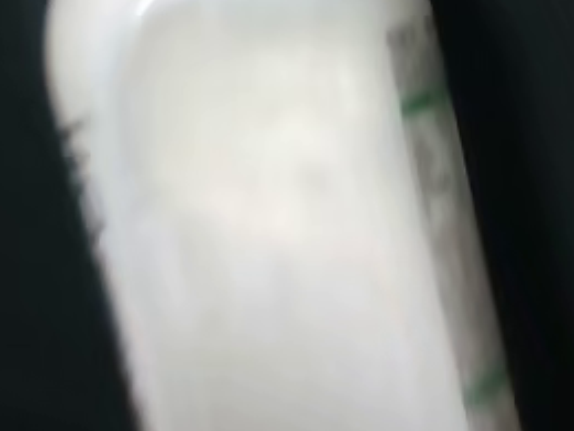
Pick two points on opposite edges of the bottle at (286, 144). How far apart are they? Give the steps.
True size ≈ 4.9 cm
Opposite edges: (79, 191), (452, 107)
Size in the image = sqrt((452 - 79)^2 + (191 - 107)^2) = 382 px
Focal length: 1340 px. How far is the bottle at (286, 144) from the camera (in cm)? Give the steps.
Depth = focal length * true size / size in the image = 1340 * 4.9 / 382 = 17.2 cm
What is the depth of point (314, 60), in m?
0.160
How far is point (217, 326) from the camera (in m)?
0.166
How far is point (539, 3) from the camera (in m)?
0.201
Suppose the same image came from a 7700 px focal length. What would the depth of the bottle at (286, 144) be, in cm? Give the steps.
Depth = focal length * true size / size in the image = 7700 * 4.9 / 382 = 98.8 cm
